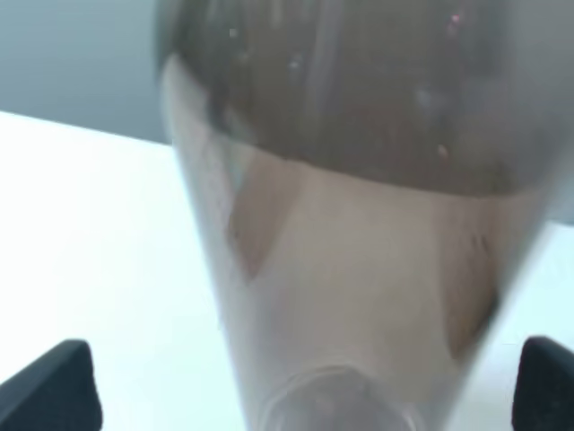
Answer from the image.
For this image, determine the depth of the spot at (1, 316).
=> Roughly 23.1 cm.
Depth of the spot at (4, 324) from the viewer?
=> Roughly 22.8 cm.
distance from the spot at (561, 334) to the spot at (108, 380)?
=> Roughly 18.2 cm.
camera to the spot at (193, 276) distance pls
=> Roughly 24.3 cm.
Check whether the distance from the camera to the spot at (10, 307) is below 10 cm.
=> No.
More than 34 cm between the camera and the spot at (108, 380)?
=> No.
